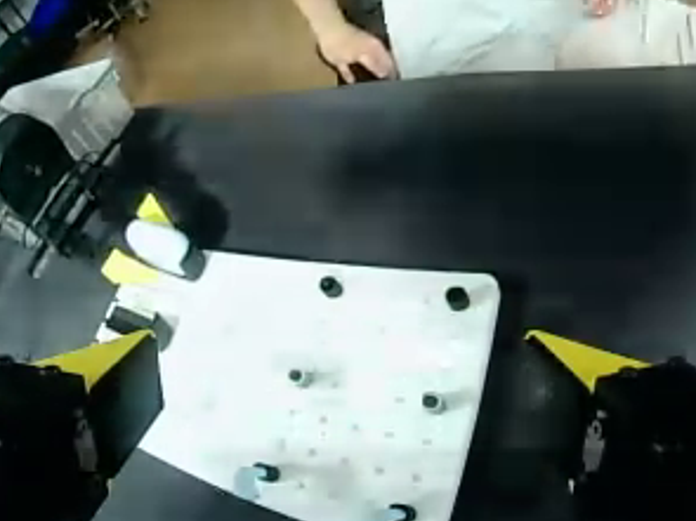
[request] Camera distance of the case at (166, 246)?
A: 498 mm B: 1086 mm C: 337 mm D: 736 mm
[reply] C
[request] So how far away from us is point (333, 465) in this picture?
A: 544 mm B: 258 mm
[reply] B
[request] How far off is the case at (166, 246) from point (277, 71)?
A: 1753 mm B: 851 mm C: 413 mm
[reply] A
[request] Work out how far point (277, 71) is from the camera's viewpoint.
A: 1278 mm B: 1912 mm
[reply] B
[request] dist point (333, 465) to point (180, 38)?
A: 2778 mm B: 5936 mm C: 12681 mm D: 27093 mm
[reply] A
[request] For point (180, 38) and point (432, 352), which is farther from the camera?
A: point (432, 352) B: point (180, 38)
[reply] B
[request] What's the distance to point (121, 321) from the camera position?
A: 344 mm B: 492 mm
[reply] A
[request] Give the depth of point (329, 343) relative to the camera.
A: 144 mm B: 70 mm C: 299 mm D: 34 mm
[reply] C
